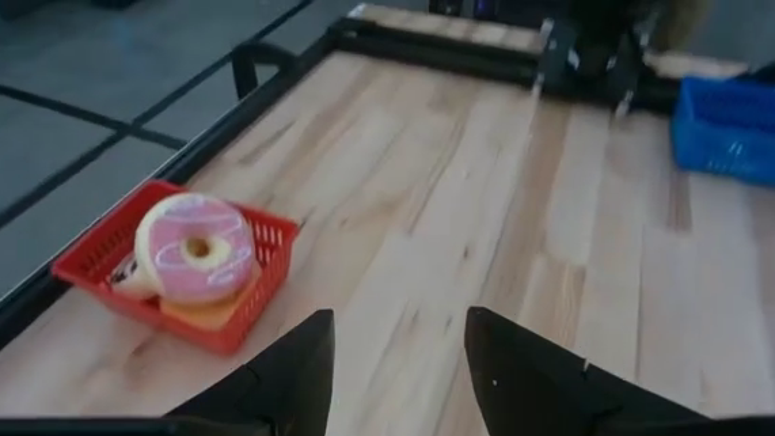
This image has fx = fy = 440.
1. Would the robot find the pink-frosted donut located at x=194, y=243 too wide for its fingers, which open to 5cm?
yes
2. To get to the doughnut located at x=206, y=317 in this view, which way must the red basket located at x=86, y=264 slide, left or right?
right
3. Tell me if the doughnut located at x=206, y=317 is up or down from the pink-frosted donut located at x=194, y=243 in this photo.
down
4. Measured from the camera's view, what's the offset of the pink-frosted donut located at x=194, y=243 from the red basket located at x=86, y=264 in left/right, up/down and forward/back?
9cm to the right, then 2cm up, then 2cm back
